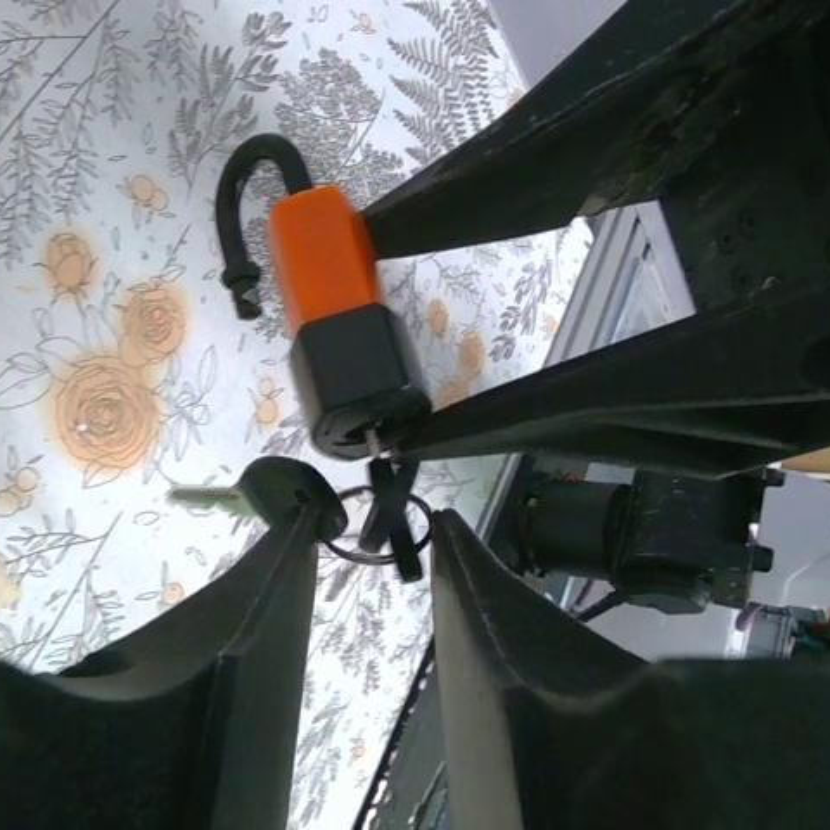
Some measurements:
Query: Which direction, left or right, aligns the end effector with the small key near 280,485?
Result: Left.
